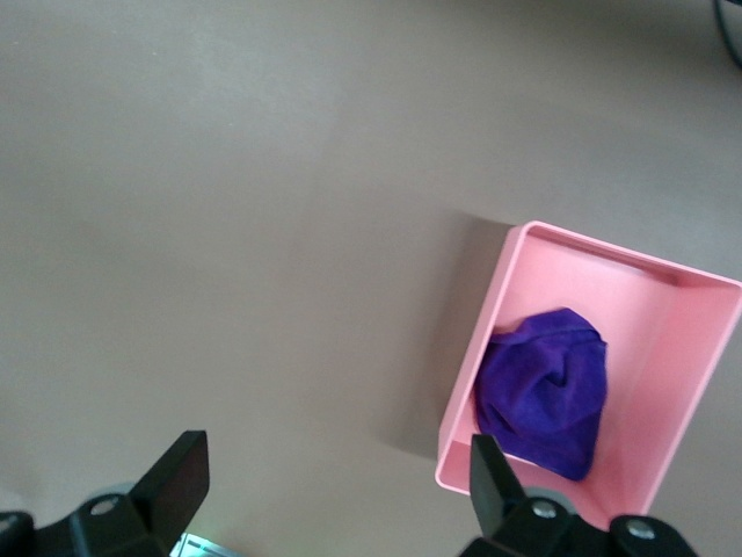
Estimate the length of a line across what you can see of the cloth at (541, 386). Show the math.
Real span ≈ 20.8 cm
Edges: (526, 459), (557, 310)
Apparent span = sqrt((557 - 526)^2 + (459 - 310)^2) = 152 px
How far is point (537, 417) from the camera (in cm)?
55.8
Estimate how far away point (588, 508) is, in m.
0.555
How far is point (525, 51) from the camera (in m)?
0.526
